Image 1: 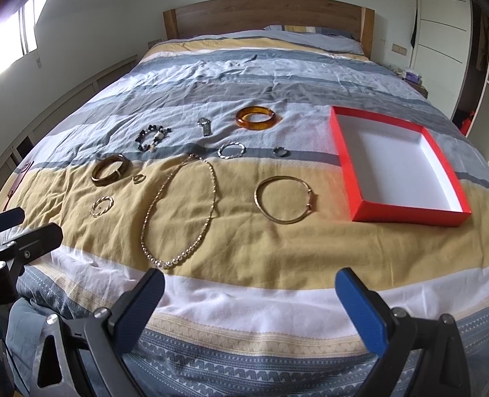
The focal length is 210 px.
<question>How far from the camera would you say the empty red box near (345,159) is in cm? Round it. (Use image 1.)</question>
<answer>That's 24 centimeters.</answer>
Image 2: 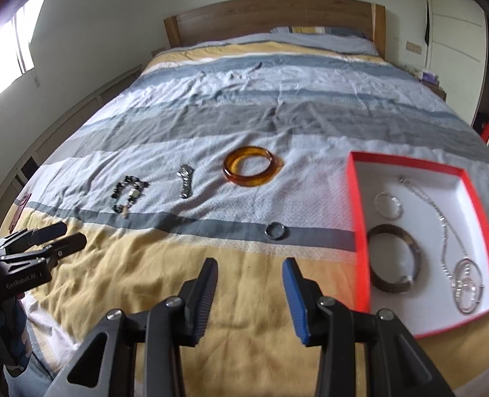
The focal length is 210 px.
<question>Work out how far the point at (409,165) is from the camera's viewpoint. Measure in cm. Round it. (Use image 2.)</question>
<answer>About 20 centimeters.</answer>
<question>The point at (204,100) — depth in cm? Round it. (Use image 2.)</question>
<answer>I'd say 51 centimeters.</answer>
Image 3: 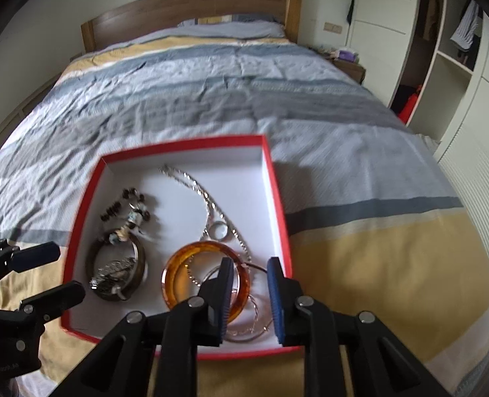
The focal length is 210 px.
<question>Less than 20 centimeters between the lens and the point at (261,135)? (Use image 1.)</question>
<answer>no</answer>
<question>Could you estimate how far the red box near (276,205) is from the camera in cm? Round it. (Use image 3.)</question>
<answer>Depth: 17 centimeters.</answer>
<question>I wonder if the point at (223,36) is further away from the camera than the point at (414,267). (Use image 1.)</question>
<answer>yes</answer>
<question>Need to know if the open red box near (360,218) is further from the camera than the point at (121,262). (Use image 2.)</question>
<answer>no</answer>
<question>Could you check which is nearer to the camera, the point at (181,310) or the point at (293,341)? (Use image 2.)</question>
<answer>The point at (181,310) is closest.</answer>
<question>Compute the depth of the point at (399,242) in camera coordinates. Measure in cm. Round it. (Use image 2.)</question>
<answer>Depth: 17 centimeters.</answer>
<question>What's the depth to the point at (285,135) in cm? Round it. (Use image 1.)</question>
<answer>The depth is 31 centimeters.</answer>
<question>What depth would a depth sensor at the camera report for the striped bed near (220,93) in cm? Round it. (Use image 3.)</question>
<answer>Roughly 39 centimeters.</answer>
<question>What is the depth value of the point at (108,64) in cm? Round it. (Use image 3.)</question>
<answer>It's 84 centimeters away.</answer>
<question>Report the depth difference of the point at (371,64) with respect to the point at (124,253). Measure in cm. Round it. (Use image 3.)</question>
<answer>Close to 90 centimeters.</answer>
